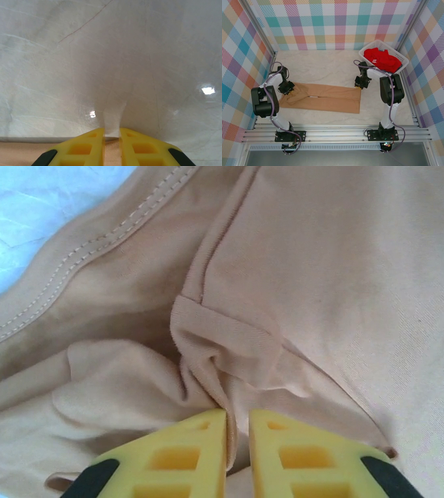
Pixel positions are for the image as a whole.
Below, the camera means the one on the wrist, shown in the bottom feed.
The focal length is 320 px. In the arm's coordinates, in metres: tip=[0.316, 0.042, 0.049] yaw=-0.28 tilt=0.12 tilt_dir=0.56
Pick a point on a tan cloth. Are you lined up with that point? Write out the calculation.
Tan cloth: at (345, 232)
Where the gripper would land: (234, 395)
Error right in the picture ≈ 0.036 m
Error up in the picture ≈ 0.051 m
Picture right, in the arm's axes = (cos(yaw), sin(yaw)) = (cos(-0.28), sin(-0.28)) = (0.961, -0.276)
Picture up, in the arm's axes = (-sin(yaw), cos(yaw)) = (0.276, 0.961)
Move = error right × picture right + error up × picture up = 0.036 × (0.961, -0.276) + 0.051 × (0.276, 0.961) = (0.049, 0.039) m
Goal = tip + move = (0.316, 0.042) + (0.049, 0.039) = (0.365, 0.081) m
Distance to move = √(0.049² + 0.039²) = 0.063 m
Lined up (within 0.02 m)? 0.063 ≥ 0.02, so no
